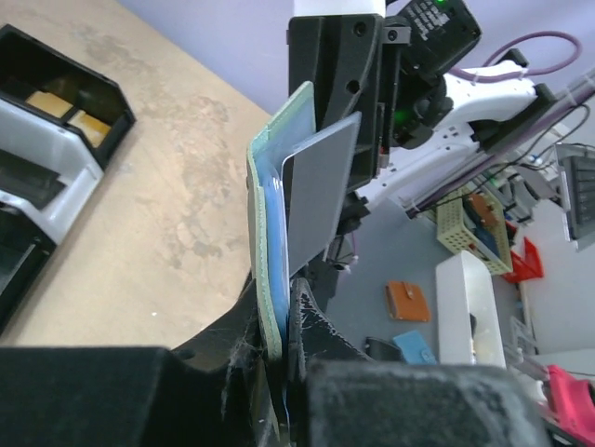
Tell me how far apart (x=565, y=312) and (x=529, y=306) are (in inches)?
11.01

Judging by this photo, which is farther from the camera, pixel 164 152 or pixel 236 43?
pixel 236 43

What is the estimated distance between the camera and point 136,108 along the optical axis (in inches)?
24.13

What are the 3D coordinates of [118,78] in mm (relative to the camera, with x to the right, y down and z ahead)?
(-319, -257, 622)

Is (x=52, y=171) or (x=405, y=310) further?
(x=405, y=310)

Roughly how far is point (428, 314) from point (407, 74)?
58.3 cm

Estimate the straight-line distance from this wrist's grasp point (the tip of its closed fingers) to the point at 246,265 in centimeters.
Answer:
45.0

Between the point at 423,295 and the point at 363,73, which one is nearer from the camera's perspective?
the point at 363,73

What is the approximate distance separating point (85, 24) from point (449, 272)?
2.904 ft

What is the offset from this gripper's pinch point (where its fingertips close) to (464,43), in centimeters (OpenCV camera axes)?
(13.1, -16.3, 12.3)

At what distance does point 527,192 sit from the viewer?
1.372 metres

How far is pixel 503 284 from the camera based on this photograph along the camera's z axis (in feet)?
9.342

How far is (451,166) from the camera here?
2.808ft

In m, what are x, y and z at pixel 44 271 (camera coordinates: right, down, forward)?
(-0.303, 0.052, 0.419)

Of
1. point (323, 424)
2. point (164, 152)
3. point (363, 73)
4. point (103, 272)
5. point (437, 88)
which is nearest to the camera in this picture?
point (323, 424)

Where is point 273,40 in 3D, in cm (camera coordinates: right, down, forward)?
(-5.9, -38.4, 74.3)

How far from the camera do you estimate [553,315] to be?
103.25 inches

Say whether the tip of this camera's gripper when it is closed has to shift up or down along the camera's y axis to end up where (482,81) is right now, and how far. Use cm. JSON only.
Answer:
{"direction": "up", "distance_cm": 19.6}

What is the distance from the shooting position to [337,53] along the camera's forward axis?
21.3 centimetres

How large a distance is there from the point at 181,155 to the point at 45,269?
0.919 feet

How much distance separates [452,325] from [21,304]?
28.28 inches

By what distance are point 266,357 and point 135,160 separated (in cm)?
54.8

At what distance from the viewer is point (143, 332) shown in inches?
17.73

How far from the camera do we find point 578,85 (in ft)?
2.159

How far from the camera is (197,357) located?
0.070 m

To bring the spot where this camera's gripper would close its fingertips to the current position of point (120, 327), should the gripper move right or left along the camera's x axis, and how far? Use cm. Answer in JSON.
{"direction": "left", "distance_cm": 21.4}

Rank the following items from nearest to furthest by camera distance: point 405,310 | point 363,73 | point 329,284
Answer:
point 363,73 < point 329,284 < point 405,310
